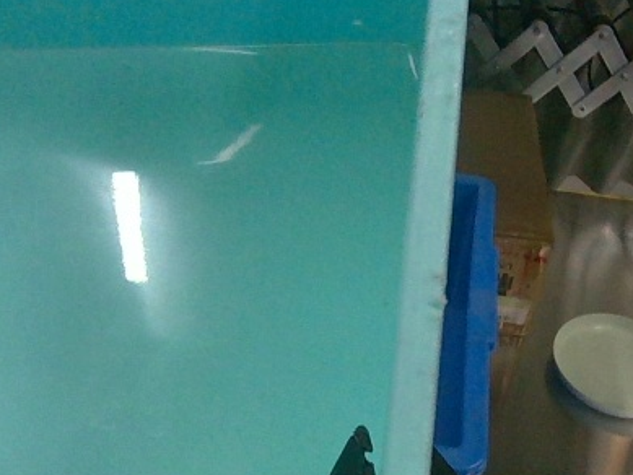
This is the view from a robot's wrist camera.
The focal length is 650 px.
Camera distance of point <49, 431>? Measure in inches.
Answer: 6.4
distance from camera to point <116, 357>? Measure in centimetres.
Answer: 16.7
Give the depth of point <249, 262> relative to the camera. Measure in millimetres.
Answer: 166
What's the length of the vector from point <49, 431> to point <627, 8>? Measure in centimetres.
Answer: 141.6
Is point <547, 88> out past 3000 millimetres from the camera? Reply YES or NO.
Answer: NO
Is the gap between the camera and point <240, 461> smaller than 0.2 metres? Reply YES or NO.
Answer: YES
